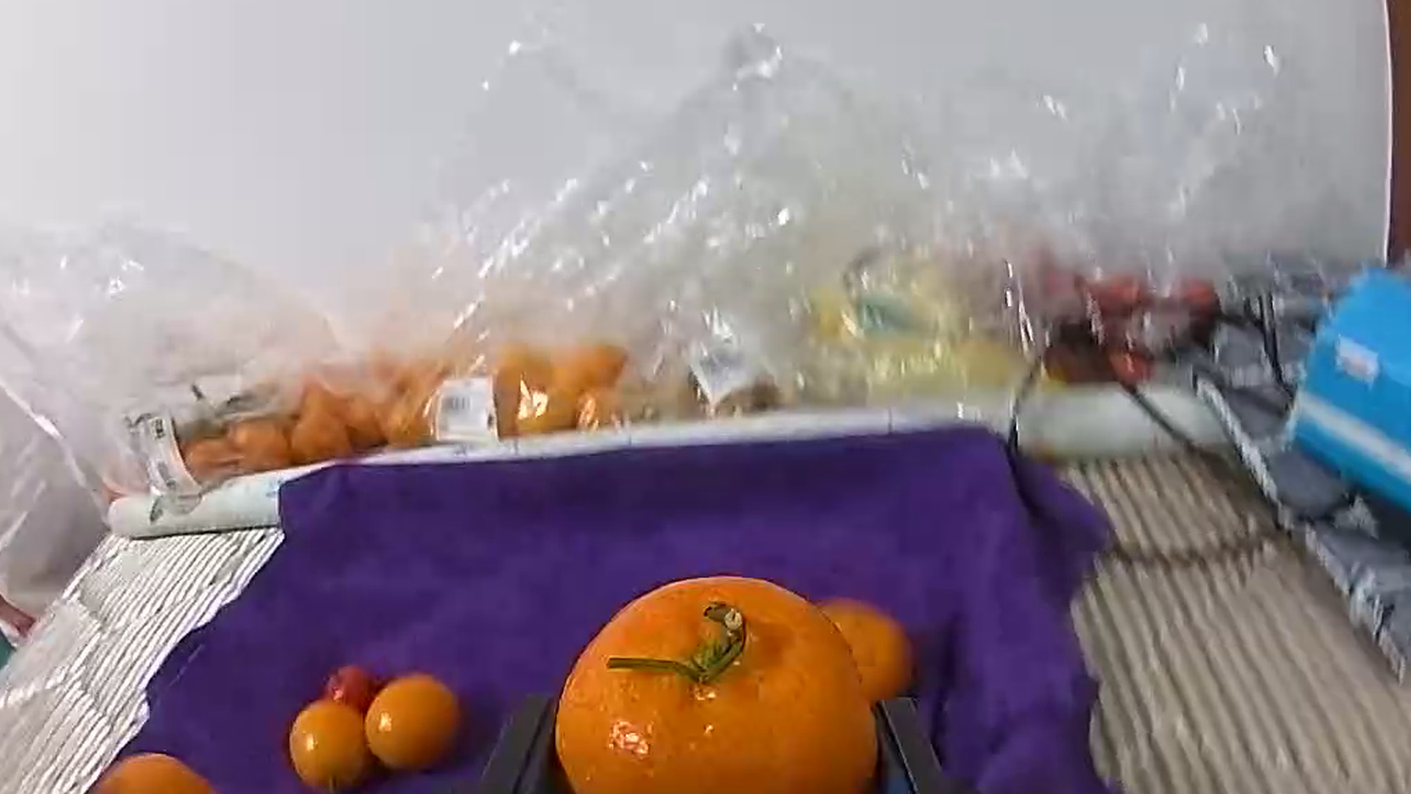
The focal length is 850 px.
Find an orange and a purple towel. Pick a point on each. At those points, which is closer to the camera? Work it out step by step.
Orange: at (716, 724), depth: about 9.9 cm
Purple towel: at (471, 574), depth: about 38.0 cm
Depths: 9.9 < 38.0
Closer: orange
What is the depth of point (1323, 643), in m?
0.252
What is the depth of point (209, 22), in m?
0.448
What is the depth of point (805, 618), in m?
0.112
